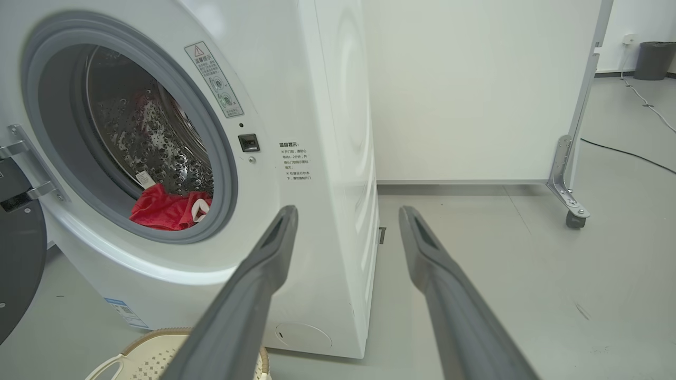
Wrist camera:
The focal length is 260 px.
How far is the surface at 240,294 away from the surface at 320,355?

It comes to 21.5 inches.

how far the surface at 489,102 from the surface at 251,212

It's about 28.5 inches.

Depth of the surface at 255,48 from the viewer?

It's about 9.0 inches away.

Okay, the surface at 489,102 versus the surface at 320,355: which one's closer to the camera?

It's the surface at 320,355.

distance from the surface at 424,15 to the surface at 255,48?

23.8 inches

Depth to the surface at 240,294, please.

That's 2.8 inches.

